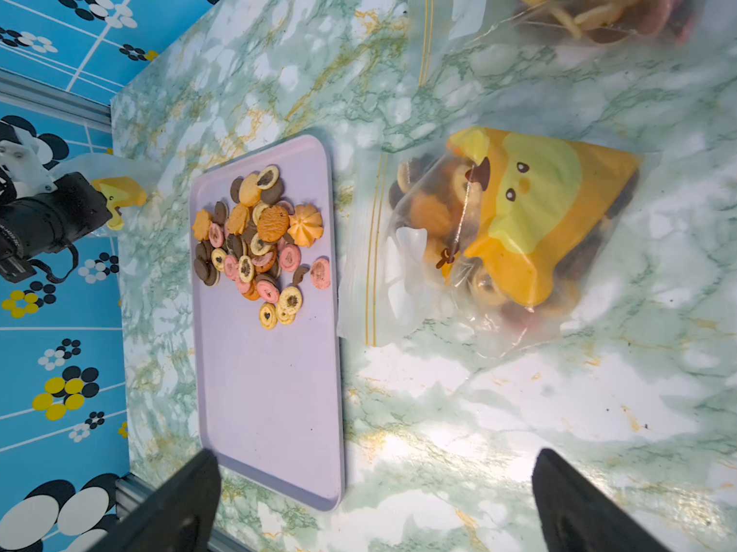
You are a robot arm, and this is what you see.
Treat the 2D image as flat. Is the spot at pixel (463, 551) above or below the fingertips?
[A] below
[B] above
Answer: A
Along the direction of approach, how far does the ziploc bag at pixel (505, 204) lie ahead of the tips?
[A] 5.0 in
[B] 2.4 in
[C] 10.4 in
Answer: A
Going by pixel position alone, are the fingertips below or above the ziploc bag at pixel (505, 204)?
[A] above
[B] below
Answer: B
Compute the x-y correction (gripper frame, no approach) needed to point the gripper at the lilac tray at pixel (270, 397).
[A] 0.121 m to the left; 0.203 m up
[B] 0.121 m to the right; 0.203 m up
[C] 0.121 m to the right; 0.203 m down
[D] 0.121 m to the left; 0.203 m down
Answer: D
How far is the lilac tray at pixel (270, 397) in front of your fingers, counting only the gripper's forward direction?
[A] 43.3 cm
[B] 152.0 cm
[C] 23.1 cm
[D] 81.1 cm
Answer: C
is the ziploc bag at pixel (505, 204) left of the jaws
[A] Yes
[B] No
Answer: B
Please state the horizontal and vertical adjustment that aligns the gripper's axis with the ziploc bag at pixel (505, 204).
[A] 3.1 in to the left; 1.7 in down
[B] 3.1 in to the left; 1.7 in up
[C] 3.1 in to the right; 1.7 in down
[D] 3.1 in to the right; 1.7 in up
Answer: D
